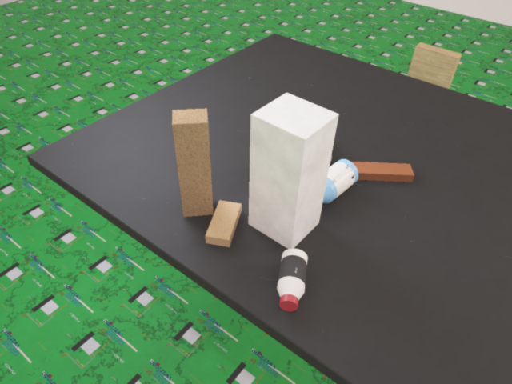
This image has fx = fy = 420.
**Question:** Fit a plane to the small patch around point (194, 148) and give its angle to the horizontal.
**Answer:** 90°

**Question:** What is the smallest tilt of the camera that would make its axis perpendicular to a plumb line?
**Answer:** 42°

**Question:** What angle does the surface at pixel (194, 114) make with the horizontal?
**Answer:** 0°

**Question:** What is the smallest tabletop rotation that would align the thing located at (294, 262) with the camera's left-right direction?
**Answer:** 80°

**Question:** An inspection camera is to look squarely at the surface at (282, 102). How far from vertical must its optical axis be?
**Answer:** 0°

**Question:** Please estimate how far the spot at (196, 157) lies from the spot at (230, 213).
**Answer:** 143 millimetres

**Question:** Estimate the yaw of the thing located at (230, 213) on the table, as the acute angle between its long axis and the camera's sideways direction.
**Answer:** 78°

